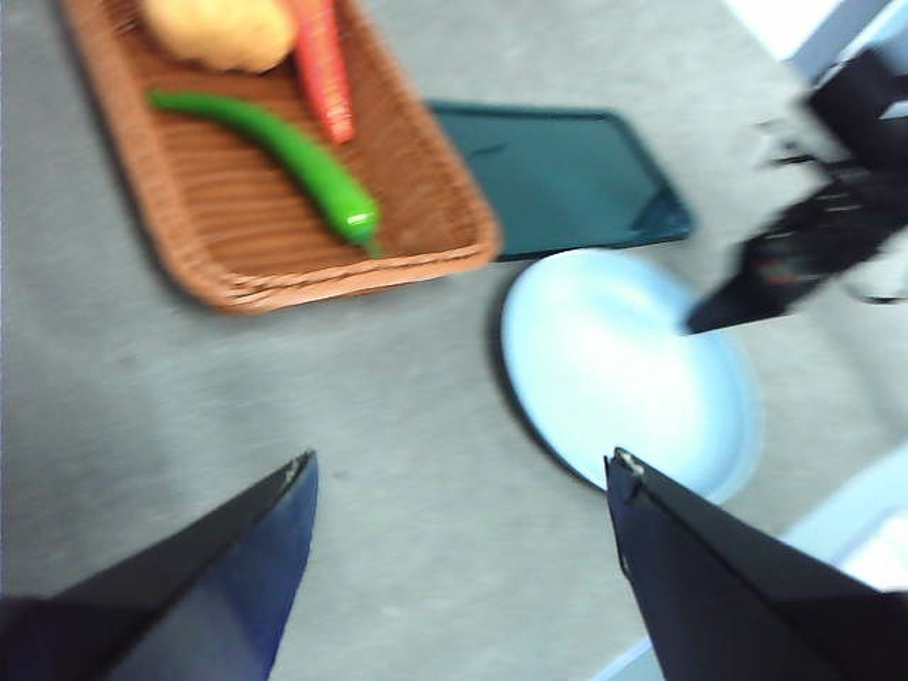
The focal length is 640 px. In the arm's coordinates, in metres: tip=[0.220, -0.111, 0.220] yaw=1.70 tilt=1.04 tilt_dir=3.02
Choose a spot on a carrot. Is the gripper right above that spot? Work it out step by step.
Carrot: pixel (328, 80)
Where the gripper would land: (283, 658)
Gap right in the image ≈ -0.036 m (measured in the arm's xy plane; from this camera angle, the point appears right of the landing spot)
Gap up in the image ≈ 0.354 m
Image right, in the arm's axes = (cos(yaw), sin(yaw)) = (cos(1.70), sin(1.70)) = (-0.129, 0.992)
Image up, in the arm's axes = (-sin(yaw), cos(yaw)) = (-0.992, -0.129)
Move = gap right × image right + gap up × image up = -0.036 × (-0.129, 0.992) + 0.354 × (-0.992, -0.129) = (-0.347, -0.081) m
Goal = tip + move = (0.220, -0.111) + (-0.347, -0.081) = (-0.127, -0.192) m
Distance to move = √((-0.347)² + (-0.081)²) = 0.356 m
Lined up (within 0.02 m)? 0.356 ≥ 0.02, so no
